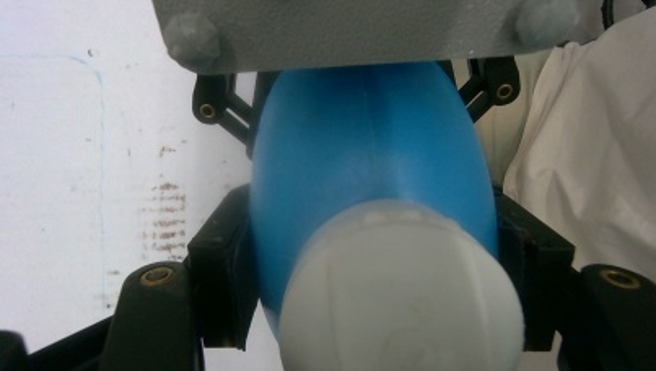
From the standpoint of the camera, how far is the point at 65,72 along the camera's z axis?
0.32 m

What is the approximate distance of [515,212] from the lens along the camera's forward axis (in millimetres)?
87

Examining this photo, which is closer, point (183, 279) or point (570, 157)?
point (183, 279)

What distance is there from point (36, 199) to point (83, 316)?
0.12m

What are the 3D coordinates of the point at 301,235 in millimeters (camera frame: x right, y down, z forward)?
(-5, 10, 72)

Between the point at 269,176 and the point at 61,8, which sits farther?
the point at 61,8

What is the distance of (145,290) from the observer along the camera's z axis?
0.214 feet

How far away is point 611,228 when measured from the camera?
0.35 m

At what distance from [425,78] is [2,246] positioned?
0.41 metres

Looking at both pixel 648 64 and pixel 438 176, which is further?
pixel 648 64

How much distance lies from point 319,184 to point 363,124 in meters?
0.02

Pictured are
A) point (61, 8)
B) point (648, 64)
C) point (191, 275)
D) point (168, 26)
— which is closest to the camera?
point (168, 26)

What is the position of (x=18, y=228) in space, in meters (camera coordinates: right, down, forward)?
(-0.286, 0.040, 0.325)

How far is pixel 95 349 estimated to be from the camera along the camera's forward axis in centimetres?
6.6

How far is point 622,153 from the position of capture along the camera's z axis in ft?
1.21

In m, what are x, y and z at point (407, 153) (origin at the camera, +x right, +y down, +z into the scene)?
(0.016, -0.006, 0.072)

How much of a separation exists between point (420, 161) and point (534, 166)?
0.41 metres

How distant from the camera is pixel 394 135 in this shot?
0.07 m

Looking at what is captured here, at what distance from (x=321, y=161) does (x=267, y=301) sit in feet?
0.11

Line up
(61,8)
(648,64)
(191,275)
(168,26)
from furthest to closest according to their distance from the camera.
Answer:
(648,64) > (61,8) > (191,275) > (168,26)

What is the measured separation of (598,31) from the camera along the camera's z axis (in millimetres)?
1020

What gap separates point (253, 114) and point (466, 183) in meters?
0.06

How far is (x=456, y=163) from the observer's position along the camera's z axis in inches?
3.02
